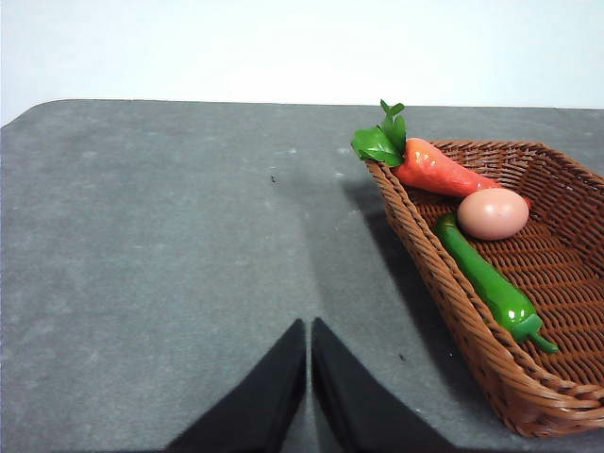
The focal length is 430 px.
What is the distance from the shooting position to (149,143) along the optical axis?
547 millimetres

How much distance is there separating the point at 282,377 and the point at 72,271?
297mm

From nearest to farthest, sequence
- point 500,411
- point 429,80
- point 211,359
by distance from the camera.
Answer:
1. point 500,411
2. point 211,359
3. point 429,80

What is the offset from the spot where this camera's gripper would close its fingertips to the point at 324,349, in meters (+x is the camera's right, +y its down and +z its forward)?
(0.002, -0.001, -0.023)

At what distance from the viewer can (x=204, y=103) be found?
70.5 cm

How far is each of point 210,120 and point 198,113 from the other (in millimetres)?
37

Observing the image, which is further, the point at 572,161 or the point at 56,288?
the point at 572,161

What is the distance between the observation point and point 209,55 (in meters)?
0.68

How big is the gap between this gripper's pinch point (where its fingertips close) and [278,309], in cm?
18.6

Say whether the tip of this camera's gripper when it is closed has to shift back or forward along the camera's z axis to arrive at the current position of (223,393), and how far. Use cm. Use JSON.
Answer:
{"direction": "forward", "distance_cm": 12.2}

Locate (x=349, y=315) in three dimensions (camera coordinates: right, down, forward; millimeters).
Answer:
(29, 63, 303)

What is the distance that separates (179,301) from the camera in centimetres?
30.7

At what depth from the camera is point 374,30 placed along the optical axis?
2.236 ft

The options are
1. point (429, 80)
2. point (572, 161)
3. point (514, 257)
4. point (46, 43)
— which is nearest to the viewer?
point (514, 257)

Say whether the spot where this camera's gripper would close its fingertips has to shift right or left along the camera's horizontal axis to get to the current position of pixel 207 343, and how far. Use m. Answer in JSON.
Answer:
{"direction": "left", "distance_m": 0.066}

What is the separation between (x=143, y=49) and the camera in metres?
0.66

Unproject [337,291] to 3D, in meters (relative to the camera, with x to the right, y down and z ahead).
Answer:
(0.021, 0.049, 0.324)

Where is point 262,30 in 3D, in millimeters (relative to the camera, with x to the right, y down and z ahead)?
(-72, -303, 664)

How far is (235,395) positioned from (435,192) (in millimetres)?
349

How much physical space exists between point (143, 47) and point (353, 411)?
0.71 m

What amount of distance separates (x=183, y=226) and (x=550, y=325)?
0.30 m

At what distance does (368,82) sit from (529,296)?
0.51 meters

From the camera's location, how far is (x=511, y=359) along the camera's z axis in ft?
0.64

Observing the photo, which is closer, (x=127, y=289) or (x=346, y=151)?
(x=127, y=289)

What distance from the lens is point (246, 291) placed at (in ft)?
1.05

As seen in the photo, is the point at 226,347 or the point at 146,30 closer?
the point at 226,347

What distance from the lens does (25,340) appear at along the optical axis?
27.0 centimetres
